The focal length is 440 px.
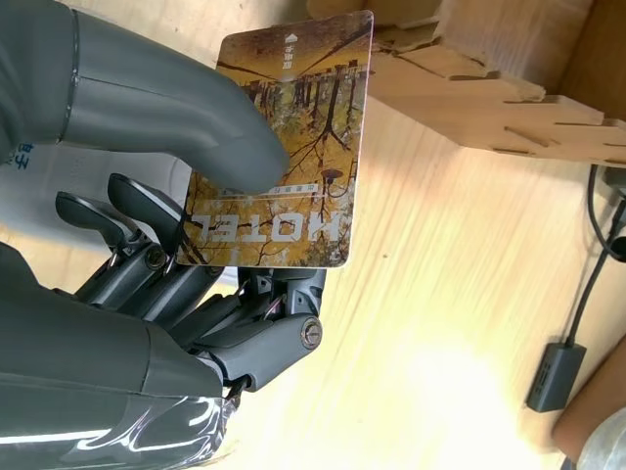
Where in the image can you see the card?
[288, 147]

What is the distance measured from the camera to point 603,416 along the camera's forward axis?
0.441m

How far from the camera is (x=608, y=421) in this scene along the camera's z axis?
0.435 m

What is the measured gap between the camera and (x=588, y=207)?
1.220 feet

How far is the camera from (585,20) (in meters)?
0.203

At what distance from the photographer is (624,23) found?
18.5 centimetres

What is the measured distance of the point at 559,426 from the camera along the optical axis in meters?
0.465

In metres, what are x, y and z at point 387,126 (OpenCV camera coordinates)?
(0.042, -0.061, 0.249)

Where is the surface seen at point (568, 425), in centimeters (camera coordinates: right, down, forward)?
(25.8, 19.3, 45.8)

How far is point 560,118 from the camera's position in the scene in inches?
6.53

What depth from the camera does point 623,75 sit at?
0.594 feet
